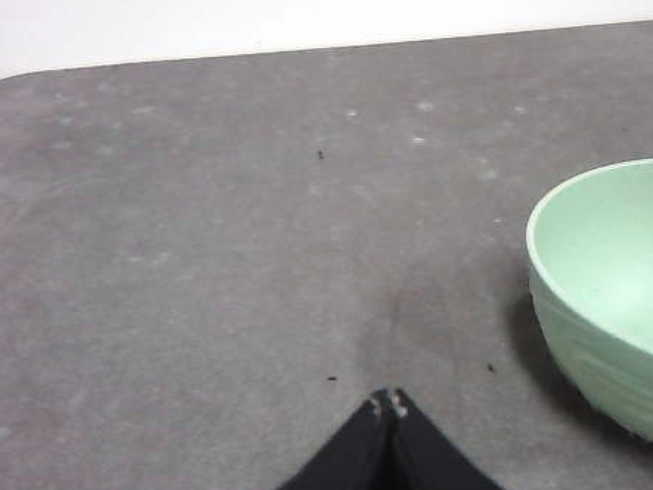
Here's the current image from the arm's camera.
Tell me the distance between the camera and the spot at pixel (321, 331). Measure in centimeters. Just the number.
33.3
What's the range from the camera to the spot at pixel (201, 425)? Measure in centimeters. Just the number.
28.7
Which is nearer to us in this shot, the spot at pixel (287, 290) or the spot at pixel (83, 37)?
spot at pixel (287, 290)
Depth comparison between the spot at pixel (239, 397) and the spot at pixel (159, 311): which is farther?
spot at pixel (159, 311)
